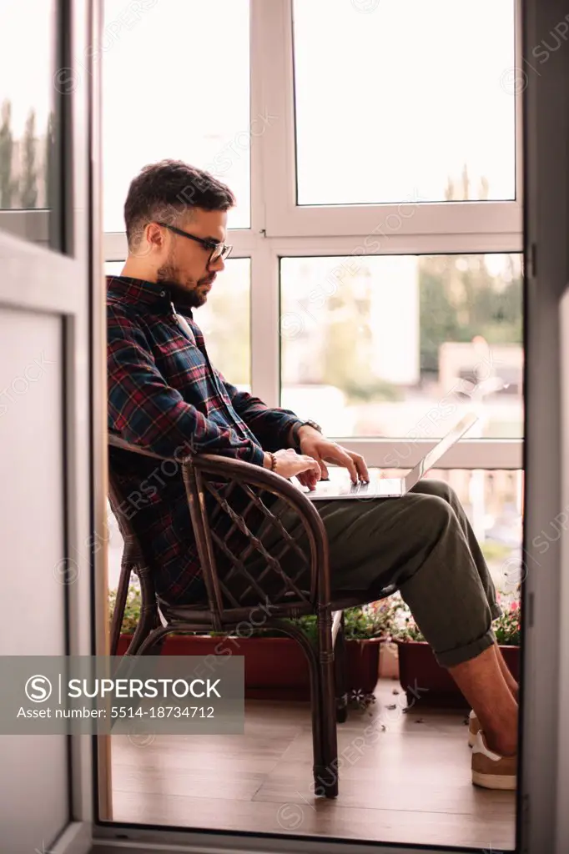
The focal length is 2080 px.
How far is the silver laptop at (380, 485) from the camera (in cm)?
352.0
